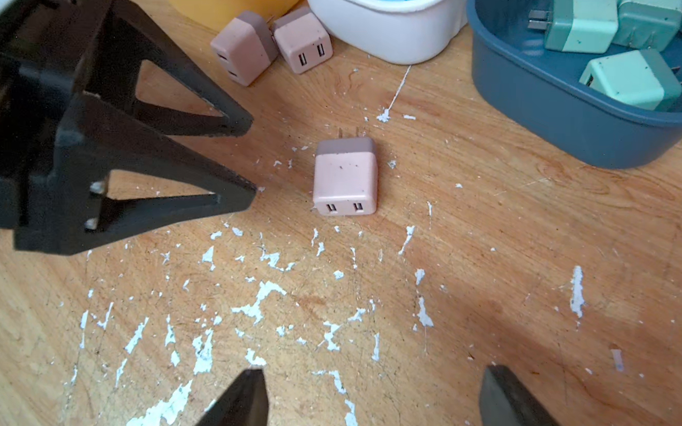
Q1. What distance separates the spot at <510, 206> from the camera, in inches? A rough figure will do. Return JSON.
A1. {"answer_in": 9}

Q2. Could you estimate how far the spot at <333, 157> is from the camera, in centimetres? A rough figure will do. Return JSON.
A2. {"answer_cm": 23}

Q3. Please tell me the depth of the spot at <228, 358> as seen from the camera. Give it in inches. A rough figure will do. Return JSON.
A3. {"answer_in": 9}

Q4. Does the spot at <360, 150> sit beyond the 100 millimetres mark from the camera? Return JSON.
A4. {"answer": true}

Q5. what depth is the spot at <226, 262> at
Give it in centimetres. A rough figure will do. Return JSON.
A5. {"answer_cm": 25}

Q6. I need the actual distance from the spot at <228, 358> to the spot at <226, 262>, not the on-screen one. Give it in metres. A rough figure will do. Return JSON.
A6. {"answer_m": 0.06}

